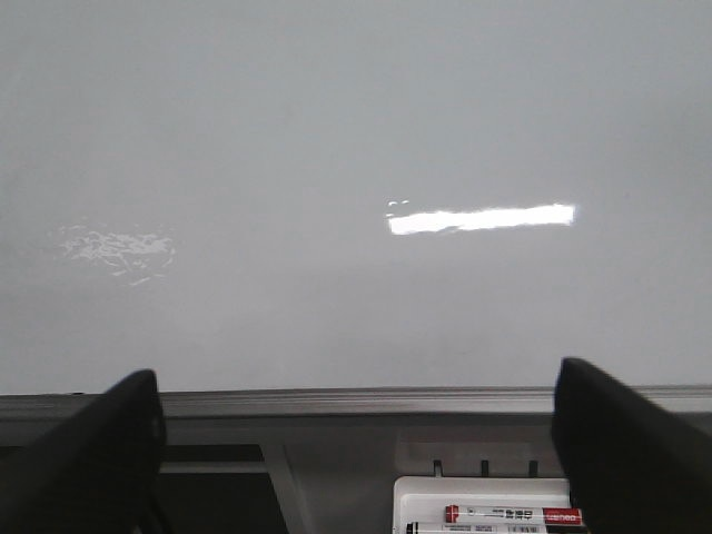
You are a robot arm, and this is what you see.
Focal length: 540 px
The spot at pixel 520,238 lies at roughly 36.7 cm from the camera.
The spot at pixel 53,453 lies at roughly 8.0 cm from the camera.
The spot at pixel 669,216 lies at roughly 35.3 cm from the camera.
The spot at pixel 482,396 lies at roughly 37.4 cm from the camera.
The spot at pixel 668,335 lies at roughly 35.6 cm from the camera.
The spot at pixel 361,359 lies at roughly 38.7 cm from the camera.
